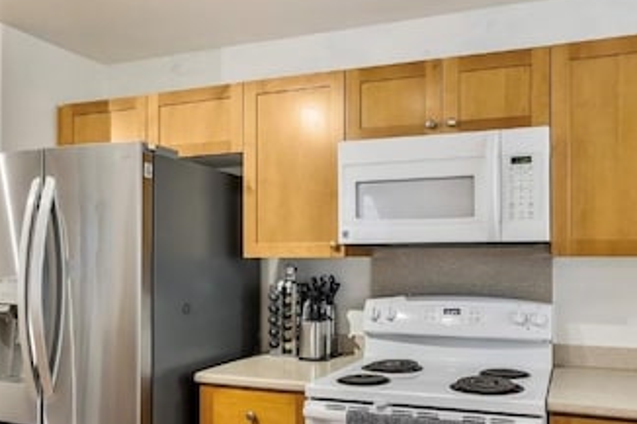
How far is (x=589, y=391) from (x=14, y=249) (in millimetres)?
2131

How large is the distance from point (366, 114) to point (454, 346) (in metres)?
1.00

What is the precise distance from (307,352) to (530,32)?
1.66 meters

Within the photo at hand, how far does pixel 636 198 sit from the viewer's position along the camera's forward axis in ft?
6.42

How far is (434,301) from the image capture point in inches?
92.6

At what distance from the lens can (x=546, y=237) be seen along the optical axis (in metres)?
1.99

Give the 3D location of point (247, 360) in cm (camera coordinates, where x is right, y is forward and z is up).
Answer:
(-31, 255, -65)

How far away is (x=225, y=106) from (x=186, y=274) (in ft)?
2.54

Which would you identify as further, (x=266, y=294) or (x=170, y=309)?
(x=266, y=294)

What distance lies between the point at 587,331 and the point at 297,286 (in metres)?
1.25

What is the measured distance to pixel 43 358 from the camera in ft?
7.20

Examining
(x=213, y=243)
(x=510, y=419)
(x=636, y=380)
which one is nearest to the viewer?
(x=510, y=419)

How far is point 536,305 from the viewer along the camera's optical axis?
2.19m

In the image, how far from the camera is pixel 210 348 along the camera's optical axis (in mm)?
2468

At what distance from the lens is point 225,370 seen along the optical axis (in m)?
2.33

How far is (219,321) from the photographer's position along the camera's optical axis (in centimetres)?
254

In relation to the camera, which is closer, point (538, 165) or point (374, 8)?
point (538, 165)

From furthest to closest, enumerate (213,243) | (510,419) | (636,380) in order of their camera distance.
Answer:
(213,243) → (636,380) → (510,419)

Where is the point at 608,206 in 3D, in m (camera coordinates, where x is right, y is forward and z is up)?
(1.02, 1.99, 0.02)

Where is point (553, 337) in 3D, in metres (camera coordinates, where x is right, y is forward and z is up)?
(0.95, 2.25, -0.50)

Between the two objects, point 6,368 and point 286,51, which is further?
point 286,51

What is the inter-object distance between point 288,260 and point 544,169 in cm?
132

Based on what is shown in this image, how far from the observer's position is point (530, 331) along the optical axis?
2.15m
